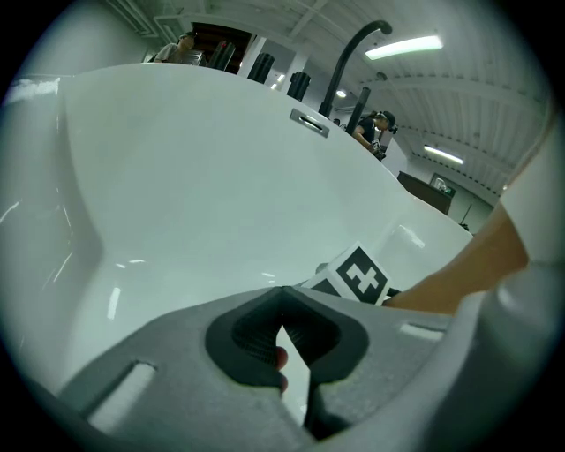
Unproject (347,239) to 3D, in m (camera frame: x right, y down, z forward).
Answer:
(0.259, 0.057, 0.503)

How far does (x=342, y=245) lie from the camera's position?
1.663 feet

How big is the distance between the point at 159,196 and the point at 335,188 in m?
0.469

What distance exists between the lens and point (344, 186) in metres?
0.399

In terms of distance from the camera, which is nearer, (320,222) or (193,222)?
(193,222)

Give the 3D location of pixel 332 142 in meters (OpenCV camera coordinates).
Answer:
(0.137, -0.230, 0.322)

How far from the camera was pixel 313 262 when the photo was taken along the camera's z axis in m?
0.484

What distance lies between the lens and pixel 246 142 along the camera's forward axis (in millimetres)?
260

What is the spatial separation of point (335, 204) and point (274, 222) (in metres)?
0.211

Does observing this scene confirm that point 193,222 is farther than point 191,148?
Yes

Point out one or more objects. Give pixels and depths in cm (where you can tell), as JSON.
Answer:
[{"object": "overflow plate", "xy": [308, 122], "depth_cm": 28.0}, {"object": "dark arched faucet", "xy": [348, 50]}]

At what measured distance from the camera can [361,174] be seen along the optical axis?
1.316 feet

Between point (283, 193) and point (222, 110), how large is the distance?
0.240 metres

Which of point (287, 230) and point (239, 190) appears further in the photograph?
point (287, 230)

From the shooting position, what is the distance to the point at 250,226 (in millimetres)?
352

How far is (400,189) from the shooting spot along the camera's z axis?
1.722 feet

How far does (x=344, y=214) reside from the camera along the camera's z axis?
44.6 cm

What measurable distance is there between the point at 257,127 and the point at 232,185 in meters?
0.143
